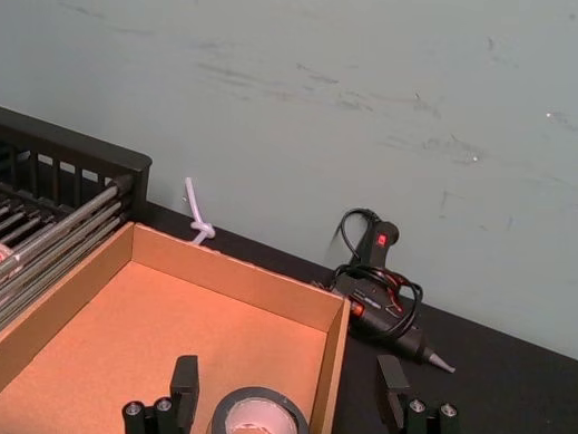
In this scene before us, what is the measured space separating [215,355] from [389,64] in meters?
0.278

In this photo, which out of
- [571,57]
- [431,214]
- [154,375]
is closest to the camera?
[154,375]

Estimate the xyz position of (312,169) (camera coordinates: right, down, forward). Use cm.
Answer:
(2.3, -4.7, 43.4)

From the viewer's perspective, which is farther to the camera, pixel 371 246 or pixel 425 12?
pixel 371 246

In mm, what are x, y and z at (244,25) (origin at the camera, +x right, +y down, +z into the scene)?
(-40, -169, 393)

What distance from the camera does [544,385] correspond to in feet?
1.272

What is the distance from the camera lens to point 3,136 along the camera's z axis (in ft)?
1.233

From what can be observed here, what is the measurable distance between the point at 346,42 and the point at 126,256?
264 mm

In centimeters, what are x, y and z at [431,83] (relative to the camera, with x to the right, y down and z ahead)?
(12.1, -11.3, 38.1)

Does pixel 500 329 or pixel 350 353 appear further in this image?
pixel 500 329

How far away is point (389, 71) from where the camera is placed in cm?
38.4

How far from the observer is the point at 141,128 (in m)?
0.460

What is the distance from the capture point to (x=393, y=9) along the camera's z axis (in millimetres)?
365

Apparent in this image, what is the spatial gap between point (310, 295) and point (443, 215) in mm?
158

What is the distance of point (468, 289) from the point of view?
0.449 m

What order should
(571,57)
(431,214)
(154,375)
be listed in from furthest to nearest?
(431,214) > (571,57) > (154,375)

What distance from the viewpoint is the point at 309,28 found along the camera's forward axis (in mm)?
384

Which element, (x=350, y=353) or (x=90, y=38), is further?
(x=90, y=38)

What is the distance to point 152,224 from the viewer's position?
0.451 m

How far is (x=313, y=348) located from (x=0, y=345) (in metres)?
0.221

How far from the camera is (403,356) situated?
1.219 feet

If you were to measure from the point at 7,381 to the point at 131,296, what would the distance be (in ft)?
0.369

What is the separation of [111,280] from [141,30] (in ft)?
0.775
